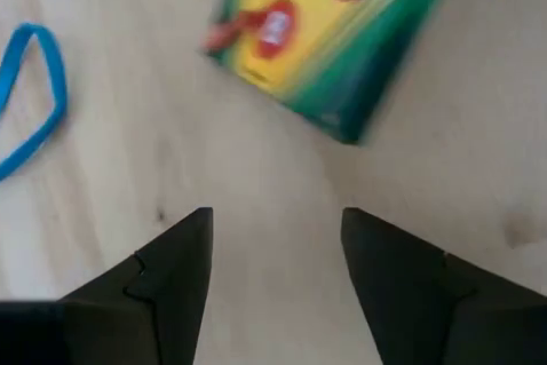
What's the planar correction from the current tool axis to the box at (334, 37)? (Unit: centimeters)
1.2 cm right, then 5.2 cm up
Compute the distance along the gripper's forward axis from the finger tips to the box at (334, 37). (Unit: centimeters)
0.7 cm
